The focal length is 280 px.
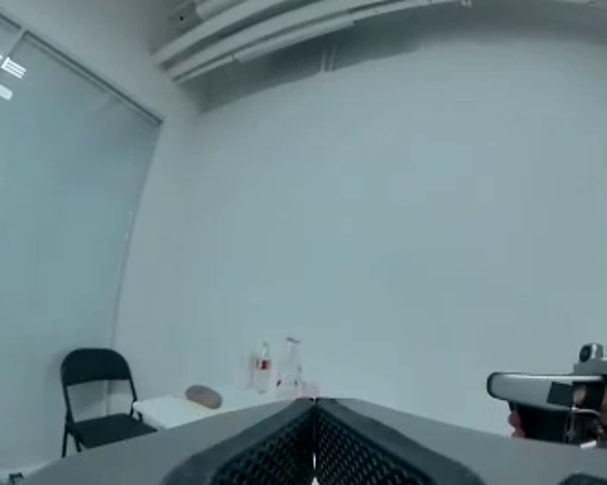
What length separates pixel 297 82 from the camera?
6.049 feet

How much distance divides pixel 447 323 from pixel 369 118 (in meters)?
1.138

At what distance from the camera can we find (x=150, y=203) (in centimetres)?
187.9

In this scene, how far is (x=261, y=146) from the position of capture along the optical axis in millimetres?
1790

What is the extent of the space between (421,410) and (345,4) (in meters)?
2.097

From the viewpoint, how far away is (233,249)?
162.3 centimetres

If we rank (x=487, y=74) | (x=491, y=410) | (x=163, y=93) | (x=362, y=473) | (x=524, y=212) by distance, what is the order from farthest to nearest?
(x=163, y=93) → (x=487, y=74) → (x=524, y=212) → (x=491, y=410) → (x=362, y=473)

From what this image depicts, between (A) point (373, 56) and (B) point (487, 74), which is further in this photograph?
(A) point (373, 56)

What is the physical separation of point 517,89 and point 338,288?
1393mm

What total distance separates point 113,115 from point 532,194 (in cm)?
244.6

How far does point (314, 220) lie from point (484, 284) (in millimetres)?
849

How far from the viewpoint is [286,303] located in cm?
136.1

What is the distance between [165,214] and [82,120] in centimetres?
86.4

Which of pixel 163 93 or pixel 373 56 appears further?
pixel 163 93

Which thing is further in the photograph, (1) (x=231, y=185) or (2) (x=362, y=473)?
(1) (x=231, y=185)

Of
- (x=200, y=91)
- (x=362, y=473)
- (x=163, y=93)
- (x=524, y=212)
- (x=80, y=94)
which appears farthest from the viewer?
(x=200, y=91)

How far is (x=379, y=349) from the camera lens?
3.605 feet

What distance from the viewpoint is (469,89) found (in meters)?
1.254

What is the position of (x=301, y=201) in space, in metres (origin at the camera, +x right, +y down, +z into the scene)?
(-0.010, -0.221, 1.504)

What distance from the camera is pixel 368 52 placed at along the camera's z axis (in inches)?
64.92

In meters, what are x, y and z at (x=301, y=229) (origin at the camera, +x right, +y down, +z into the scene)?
(-0.010, -0.068, 1.450)

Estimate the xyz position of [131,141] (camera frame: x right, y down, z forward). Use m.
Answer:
(-1.210, -0.731, 1.762)

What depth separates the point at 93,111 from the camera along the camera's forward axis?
149.4 centimetres
